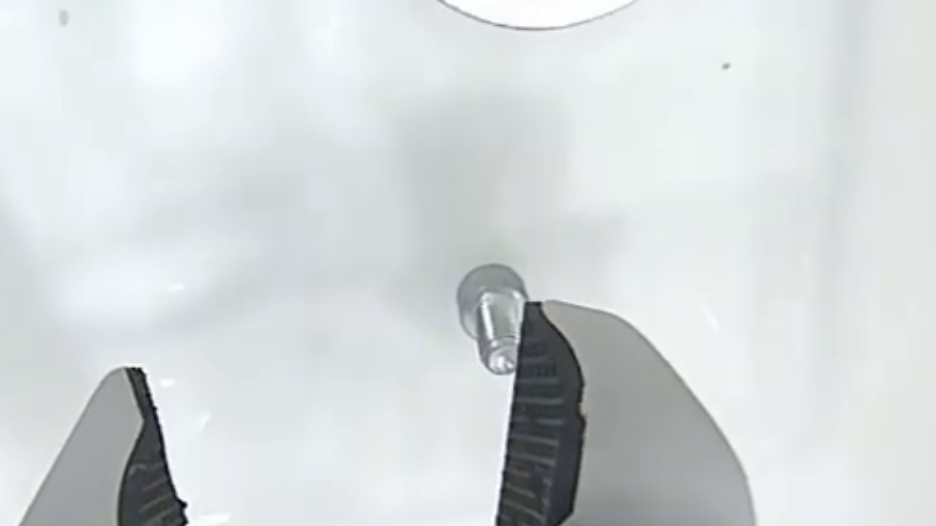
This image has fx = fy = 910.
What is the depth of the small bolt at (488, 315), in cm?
16.7
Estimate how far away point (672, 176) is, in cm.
15.1
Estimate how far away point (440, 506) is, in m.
0.20
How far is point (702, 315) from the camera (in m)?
0.17
